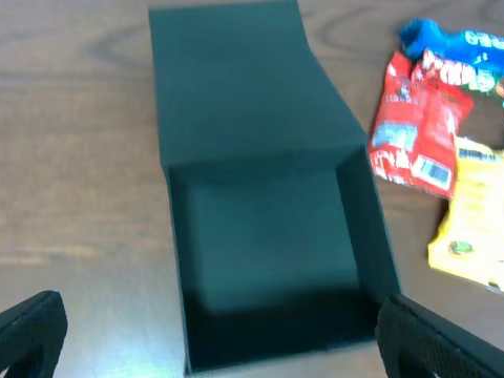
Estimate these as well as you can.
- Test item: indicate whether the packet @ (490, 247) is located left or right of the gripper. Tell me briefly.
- Hmm, right.
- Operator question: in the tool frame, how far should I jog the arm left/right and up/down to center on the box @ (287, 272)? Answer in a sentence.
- It's 7.5 cm right and 17.4 cm down.
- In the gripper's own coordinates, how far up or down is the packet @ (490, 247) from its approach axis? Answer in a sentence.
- The gripper should go 14.2 cm down.
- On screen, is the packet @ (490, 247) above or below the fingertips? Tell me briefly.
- In the image, the packet @ (490, 247) is above the fingertips.
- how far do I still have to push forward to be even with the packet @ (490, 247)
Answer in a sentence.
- It's 22.6 cm.
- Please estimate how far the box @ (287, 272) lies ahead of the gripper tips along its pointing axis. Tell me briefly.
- 22.5 cm more.
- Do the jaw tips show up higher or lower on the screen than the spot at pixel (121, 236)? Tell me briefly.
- The jaw tips are lower in the picture.
